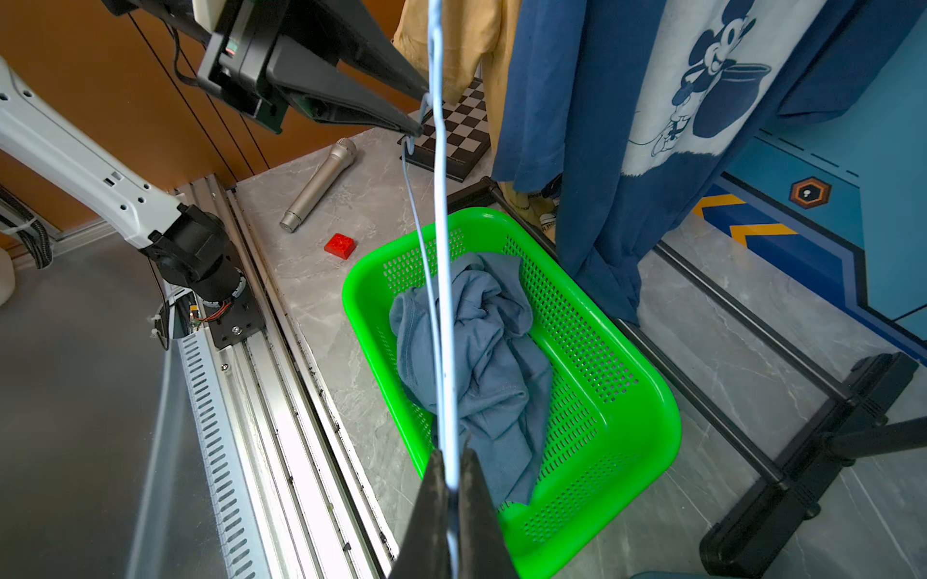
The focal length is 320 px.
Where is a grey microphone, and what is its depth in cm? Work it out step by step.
Pixel: (343, 153)
Endpoints: (281, 227), (352, 142)
Apparent size = sqrt((352 - 281)^2 + (227 - 142)^2) = 111 px
Physical size: about 22.8 cm
Distance = focal length * physical size / apparent size = 320 * 22.8 / 111 = 65.7 cm
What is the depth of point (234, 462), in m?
0.40
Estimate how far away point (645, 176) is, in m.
0.40
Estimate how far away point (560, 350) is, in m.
0.46
